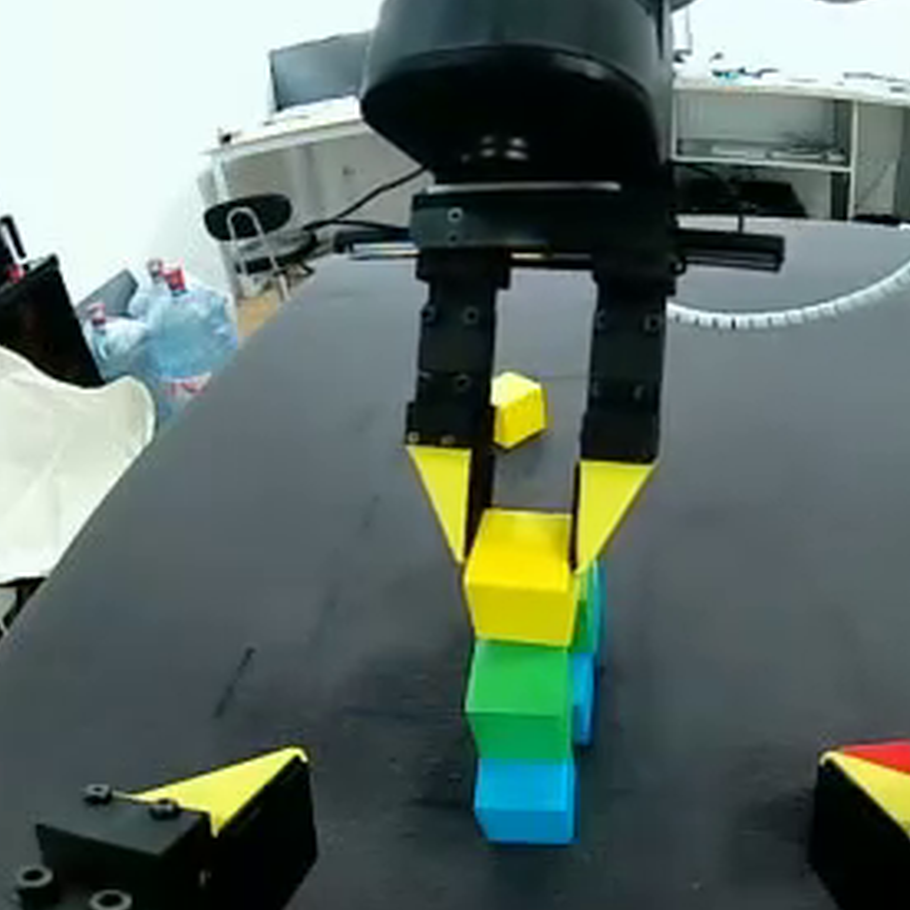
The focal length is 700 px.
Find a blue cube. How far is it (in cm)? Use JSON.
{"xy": [522, 792], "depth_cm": 21.1}
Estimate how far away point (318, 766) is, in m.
0.256
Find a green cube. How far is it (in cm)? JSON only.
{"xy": [515, 677], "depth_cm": 21.5}
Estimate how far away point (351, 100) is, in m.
2.611
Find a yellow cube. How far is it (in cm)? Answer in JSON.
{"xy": [515, 578], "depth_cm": 20.2}
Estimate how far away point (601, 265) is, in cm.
18.8
